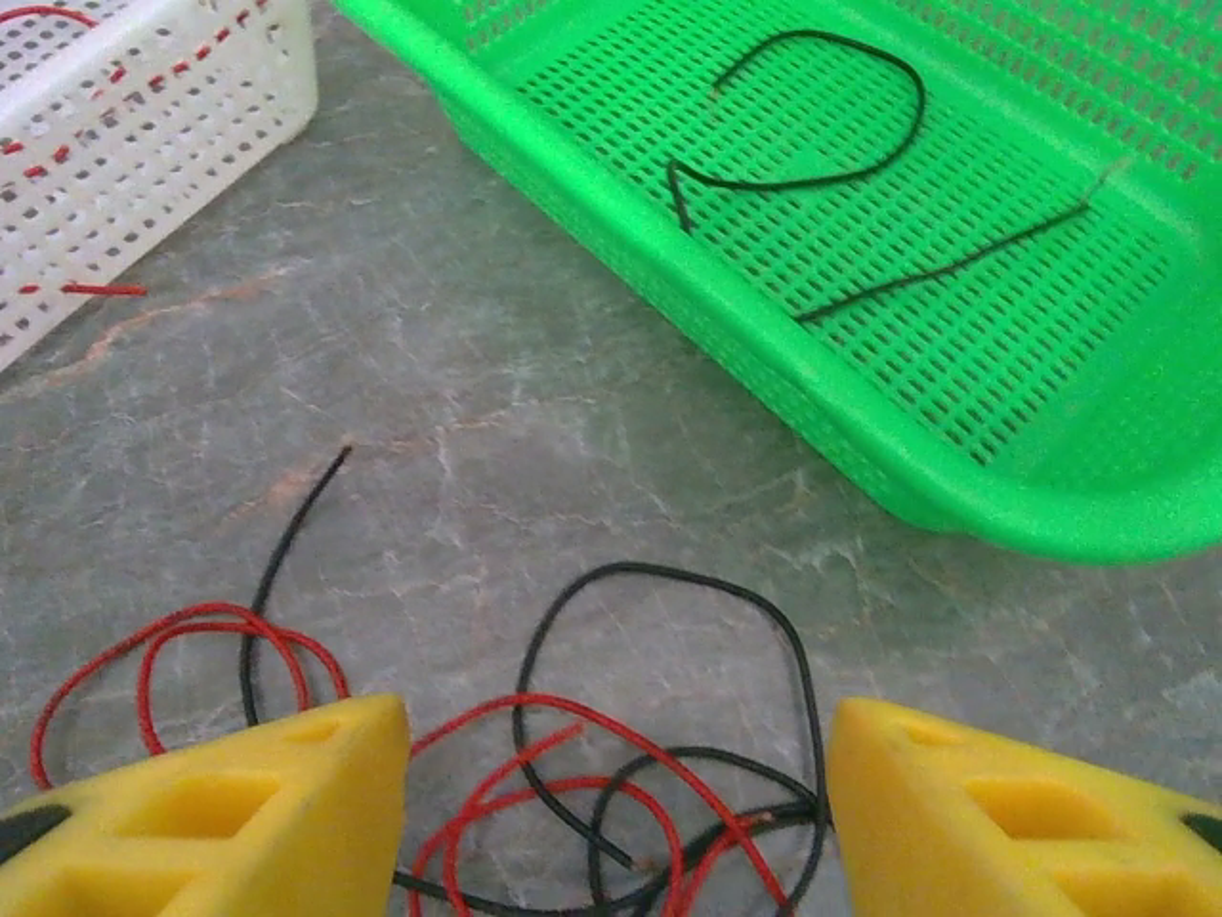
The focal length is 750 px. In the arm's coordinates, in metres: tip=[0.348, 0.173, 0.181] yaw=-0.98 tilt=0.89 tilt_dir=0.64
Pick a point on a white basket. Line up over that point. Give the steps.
White basket: at (134, 115)
Spot straight below the gripper: (651, 774)
Offset right in the picture: about -0.181 m
Offset up in the picture: about 0.214 m
Picture right, in the arm's axes = (cos(yaw), sin(yaw)) = (cos(-0.98), sin(-0.98)) = (0.557, -0.830)
Picture up, in the arm's axes = (-sin(yaw), cos(yaw)) = (0.830, 0.557)
Move = offset right * picture right + offset up * picture up = -0.181 * (0.557, -0.830) + 0.214 * (0.830, 0.557) = (0.077, 0.269) m
Goal = tip + move = (0.348, 0.173) + (0.077, 0.269) = (0.425, 0.442) m
Distance to move = sqrt(0.077^2 + 0.269^2) = 0.280 m
Already lined up (within 0.02 m)? 0.280 >= 0.02, so no
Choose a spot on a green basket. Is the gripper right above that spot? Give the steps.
Green basket: at (1024, 400)
Spot straight below the gripper: (651, 774)
Offset right in the picture: about 0.147 m
Offset up in the picture: about 0.134 m
Picture right, in the arm's axes = (cos(yaw), sin(yaw)) = (cos(-0.98), sin(-0.98)) = (0.557, -0.830)
Picture up, in the arm's axes = (-sin(yaw), cos(yaw)) = (0.830, 0.557)
Move = offset right * picture right + offset up * picture up = 0.147 * (0.557, -0.830) + 0.134 * (0.830, 0.557) = (0.193, -0.047) m
Goal = tip + move = (0.348, 0.173) + (0.193, -0.047) = (0.541, 0.126) m
Distance to move = sqrt(0.193^2 + (-0.047)^2) = 0.199 m
Lined up (within 0.02 m)? 0.199 >= 0.02, so no
